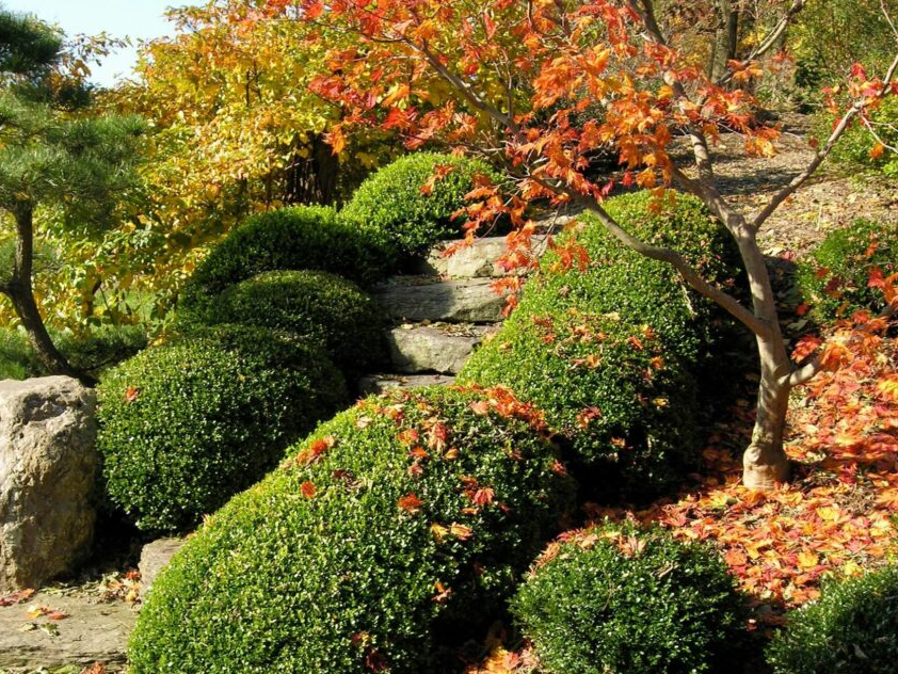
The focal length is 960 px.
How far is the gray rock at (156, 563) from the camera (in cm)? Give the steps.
Edge pixels: (183, 539), (140, 595)
Physical size ~ 36.8 cm
Size in pixels = sqrt((183 - 140)**2 + (595 - 539)**2) = 71 px
Distance from the camera = focal length * physical size / size in pixels = 960 * 36.8 / 71 = 497.6 cm
